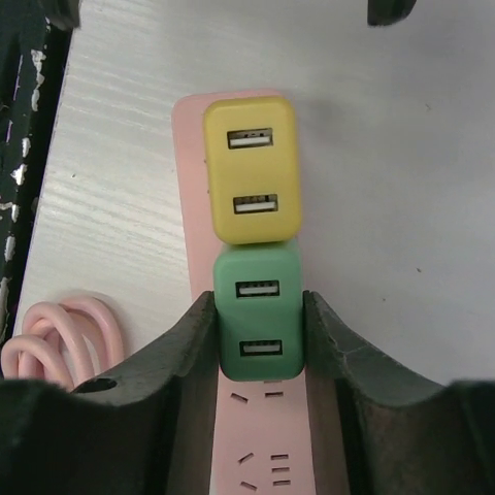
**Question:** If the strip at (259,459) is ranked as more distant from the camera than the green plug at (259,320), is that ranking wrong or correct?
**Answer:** correct

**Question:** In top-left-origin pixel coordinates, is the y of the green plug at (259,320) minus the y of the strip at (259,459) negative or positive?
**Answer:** negative

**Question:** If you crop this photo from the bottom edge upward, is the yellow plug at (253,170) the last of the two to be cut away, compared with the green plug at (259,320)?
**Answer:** yes

